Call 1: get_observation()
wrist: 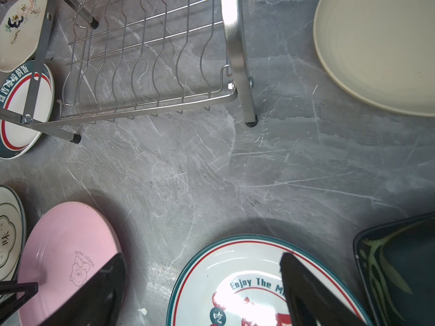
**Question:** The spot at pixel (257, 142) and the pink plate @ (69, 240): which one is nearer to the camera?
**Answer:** Of the pink plate @ (69, 240) and the spot at pixel (257, 142), the one nearer the lens is the spot at pixel (257, 142).

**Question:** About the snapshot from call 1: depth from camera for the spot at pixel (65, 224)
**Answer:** The photo places the spot at pixel (65, 224) at a depth of 0.287m.

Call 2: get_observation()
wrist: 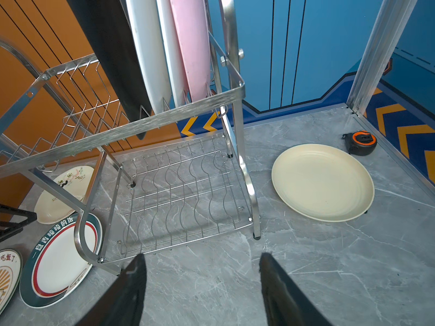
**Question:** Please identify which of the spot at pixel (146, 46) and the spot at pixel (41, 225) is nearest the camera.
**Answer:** Between the spot at pixel (146, 46) and the spot at pixel (41, 225), the one more in the foreground is the spot at pixel (146, 46).

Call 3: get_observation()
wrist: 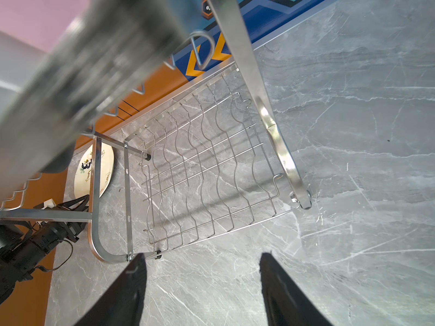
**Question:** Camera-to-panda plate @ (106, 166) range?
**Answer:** The range from the camera to the panda plate @ (106, 166) is 0.552m.

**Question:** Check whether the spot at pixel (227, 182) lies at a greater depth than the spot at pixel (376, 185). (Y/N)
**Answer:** Y

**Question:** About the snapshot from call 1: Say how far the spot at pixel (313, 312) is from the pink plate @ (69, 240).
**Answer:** Straight-line distance, the spot at pixel (313, 312) to the pink plate @ (69, 240): 0.358m.

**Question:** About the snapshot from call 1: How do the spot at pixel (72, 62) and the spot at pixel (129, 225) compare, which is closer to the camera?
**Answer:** Measured from the camera, the closer of the spot at pixel (72, 62) and the spot at pixel (129, 225) is the spot at pixel (129, 225).

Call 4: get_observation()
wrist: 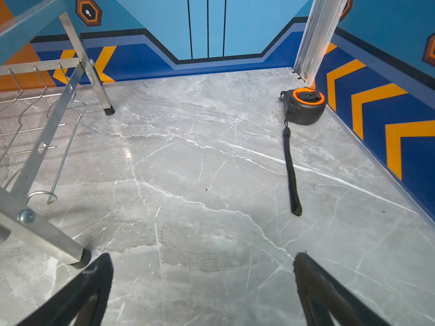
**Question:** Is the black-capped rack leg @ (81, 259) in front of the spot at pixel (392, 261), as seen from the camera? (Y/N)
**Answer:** Y

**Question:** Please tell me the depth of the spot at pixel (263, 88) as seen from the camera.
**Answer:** Seen from the camera, the spot at pixel (263, 88) lies at a depth of 0.364m.

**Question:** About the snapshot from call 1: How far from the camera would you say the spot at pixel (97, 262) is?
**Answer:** In camera coordinates, the spot at pixel (97, 262) has a depth of 0.267m.

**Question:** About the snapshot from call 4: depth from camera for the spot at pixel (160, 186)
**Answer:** The estimated depth of the spot at pixel (160, 186) from the camera is 0.220m.

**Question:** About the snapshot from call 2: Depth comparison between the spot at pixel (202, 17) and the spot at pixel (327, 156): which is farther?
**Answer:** Ranking the spot at pixel (202, 17) and the spot at pixel (327, 156) by depth, the farther comes out as the spot at pixel (327, 156).

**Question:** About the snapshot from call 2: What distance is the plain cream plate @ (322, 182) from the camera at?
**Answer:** The range from the camera to the plain cream plate @ (322, 182) is 0.452m.

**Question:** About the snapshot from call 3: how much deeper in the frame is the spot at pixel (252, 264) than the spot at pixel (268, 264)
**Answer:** From the camera, the spot at pixel (252, 264) is more distant than the spot at pixel (268, 264) by 0.227m.

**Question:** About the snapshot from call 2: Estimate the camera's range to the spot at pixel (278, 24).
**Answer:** The spot at pixel (278, 24) lies at roughly 0.459m from the camera.

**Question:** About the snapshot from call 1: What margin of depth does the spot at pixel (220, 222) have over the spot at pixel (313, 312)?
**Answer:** With the spot at pixel (313, 312) set to zero depth, the spot at pixel (220, 222) sits at 0.159m.

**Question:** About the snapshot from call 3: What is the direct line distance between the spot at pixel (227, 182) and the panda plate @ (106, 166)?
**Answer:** Taking depth into account, the spot at pixel (227, 182) and the panda plate @ (106, 166) are 0.415m apart.

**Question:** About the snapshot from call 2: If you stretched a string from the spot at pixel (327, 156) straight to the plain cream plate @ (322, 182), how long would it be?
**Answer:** Taking depth into account, the spot at pixel (327, 156) and the plain cream plate @ (322, 182) are 0.072m apart.

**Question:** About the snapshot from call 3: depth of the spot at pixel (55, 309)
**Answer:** The spot at pixel (55, 309) sits 0.496m from the camera.

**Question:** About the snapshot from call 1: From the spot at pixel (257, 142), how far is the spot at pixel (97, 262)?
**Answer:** The Euclidean distance from the spot at pixel (257, 142) to the spot at pixel (97, 262) measures 0.287m.

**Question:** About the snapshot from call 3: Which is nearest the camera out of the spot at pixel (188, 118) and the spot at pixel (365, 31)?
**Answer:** Between the spot at pixel (365, 31) and the spot at pixel (188, 118), the nearer to the camera turns out to be the spot at pixel (365, 31).

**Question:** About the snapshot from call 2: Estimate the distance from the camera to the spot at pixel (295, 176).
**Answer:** Along the camera's viewing axis, the spot at pixel (295, 176) is 0.472m out.

